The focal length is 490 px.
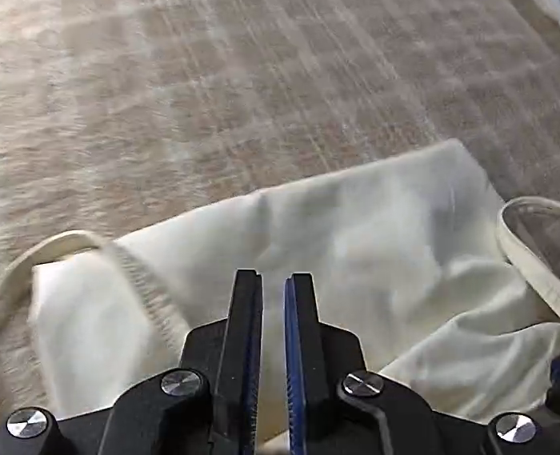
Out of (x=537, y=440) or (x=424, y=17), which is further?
(x=424, y=17)

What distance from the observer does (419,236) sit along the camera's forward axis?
9.20 inches

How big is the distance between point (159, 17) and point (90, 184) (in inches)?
5.14

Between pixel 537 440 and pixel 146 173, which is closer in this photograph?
pixel 537 440

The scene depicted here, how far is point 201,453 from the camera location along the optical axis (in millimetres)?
74

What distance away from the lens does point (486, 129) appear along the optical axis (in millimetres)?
295

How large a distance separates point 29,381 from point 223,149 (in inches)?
5.70

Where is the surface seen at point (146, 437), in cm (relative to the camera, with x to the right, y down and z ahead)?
(-2.1, 3.4, 7.1)

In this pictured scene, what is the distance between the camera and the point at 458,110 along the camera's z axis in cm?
29.8

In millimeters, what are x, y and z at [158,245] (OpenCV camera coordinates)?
(-51, 8, 202)

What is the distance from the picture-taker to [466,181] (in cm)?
26.1

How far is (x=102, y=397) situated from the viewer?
166 mm

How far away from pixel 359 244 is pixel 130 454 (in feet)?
0.569

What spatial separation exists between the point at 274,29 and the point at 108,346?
0.222 meters

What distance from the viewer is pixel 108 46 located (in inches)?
10.36

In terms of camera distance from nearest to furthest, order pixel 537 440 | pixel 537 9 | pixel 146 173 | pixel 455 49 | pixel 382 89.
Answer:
pixel 537 440
pixel 146 173
pixel 382 89
pixel 455 49
pixel 537 9

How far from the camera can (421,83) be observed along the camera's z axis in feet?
0.996

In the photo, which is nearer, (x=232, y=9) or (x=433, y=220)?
(x=433, y=220)

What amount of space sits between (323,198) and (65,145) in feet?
0.426

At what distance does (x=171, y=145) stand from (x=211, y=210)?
47 mm

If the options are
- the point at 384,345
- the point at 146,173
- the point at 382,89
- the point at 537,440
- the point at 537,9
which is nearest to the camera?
the point at 537,440

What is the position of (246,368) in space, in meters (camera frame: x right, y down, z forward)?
(-0.006, 0.028, 0.093)

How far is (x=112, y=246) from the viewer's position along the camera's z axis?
20.0 cm
